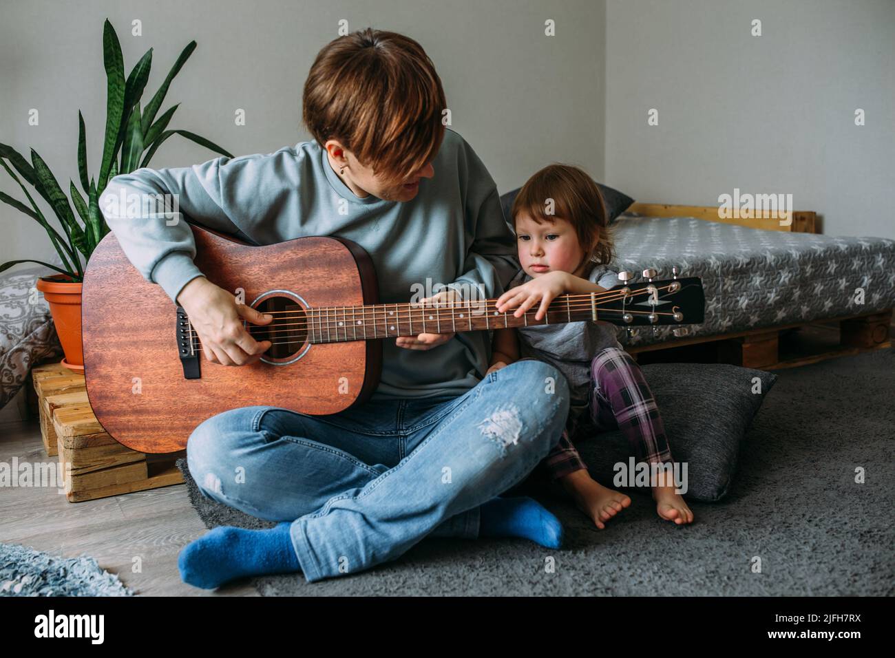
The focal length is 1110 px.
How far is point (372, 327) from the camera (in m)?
1.787
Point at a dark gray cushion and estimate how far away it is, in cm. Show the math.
Location: (692, 422)
Endpoints: (591, 473), (776, 380)
Apparent span = sqrt((776 - 591)^2 + (473 - 380)^2) = 207 px
Actual span: about 38.2 cm
Distance from the camera = focal length * actual span / apparent span = 1110 * 38.2 / 207 = 204.8 cm
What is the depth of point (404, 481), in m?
1.678
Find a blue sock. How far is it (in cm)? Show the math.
Location: (237, 555)
Endpoints: (177, 565), (292, 546)
Apparent span = sqrt((292 - 177)^2 + (565 - 546)^2) = 117 px
Actual span: about 17.5 cm
Distance from the camera = focal length * actual span / apparent span = 1110 * 17.5 / 117 = 166.0 cm
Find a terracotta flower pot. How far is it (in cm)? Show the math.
Location: (65, 316)
Endpoints: (56, 274), (78, 371)
Apparent span = sqrt((78 - 56)^2 + (371 - 274)^2) = 99 px
Actual span: about 21.4 cm
Distance from the camera = focal length * actual span / apparent span = 1110 * 21.4 / 99 = 239.9 cm
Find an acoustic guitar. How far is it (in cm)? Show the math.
Location: (301, 332)
Endpoints: (86, 354), (699, 292)
Apparent span = sqrt((699 - 86)^2 + (354 - 292)^2) = 616 px
Actual span: about 101.7 cm
Distance from the camera = focal length * actual span / apparent span = 1110 * 101.7 / 616 = 183.3 cm
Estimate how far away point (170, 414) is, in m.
1.872
